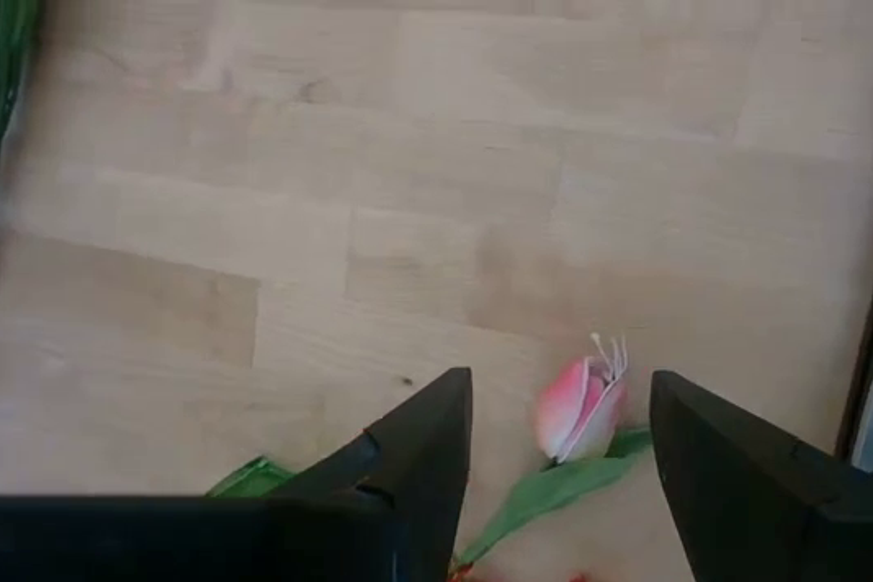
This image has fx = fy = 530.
Query: If I wanted my jaws lined up with the fallen pink blossom seen at (x=574, y=407), how far would I slide sideways? Roughly is fine.
Result: 14mm right
Query: As viewed from the wrist camera, by how much is the fallen pink blossom seen at (x=574, y=407) above or below the gripper's line? Roughly is fine.
Result: 62mm down
Query: How far from the camera would you say the fallen pink blossom seen at (x=574, y=407) is? Roughly is fine.
Result: 214mm
